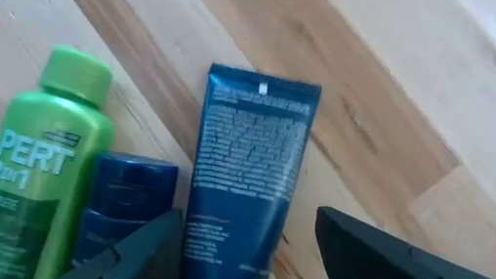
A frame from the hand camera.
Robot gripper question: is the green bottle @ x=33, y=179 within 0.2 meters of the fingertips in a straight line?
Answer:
yes
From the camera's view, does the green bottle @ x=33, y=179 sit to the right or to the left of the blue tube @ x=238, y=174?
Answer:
left
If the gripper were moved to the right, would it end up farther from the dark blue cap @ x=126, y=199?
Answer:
yes
